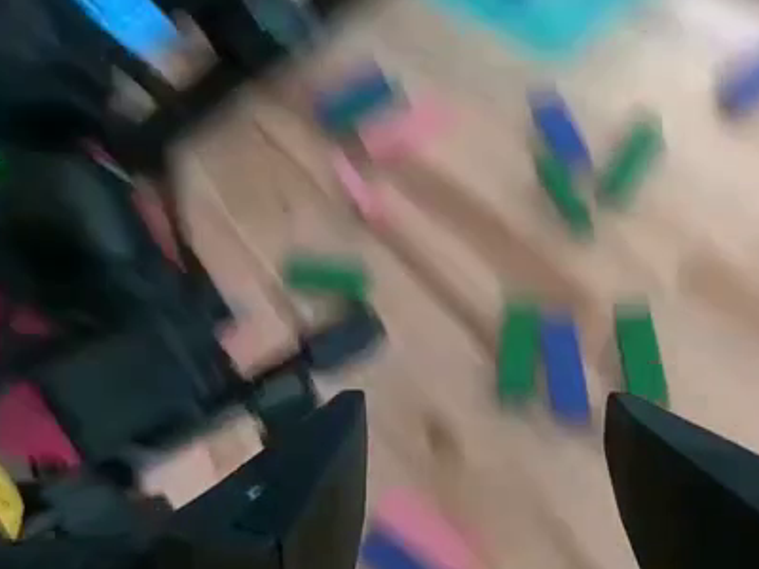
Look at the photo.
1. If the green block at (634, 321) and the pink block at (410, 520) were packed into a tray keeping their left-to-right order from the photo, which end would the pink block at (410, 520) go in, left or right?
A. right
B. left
B
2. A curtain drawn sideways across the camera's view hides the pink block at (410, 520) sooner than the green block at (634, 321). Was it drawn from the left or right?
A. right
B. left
B
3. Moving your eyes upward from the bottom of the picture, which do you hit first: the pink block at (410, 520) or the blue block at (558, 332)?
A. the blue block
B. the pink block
B
